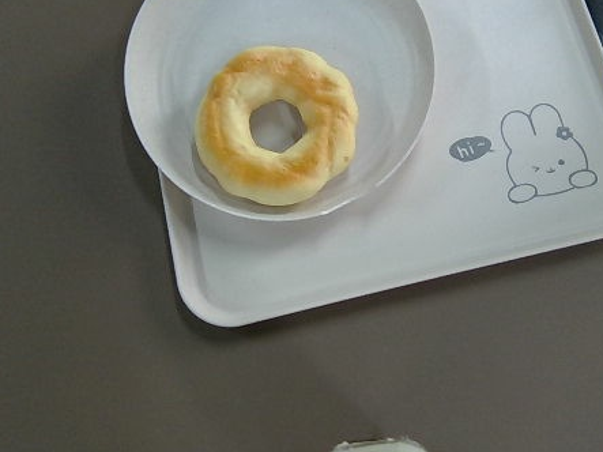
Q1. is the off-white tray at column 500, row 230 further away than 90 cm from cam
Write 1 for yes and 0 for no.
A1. 0

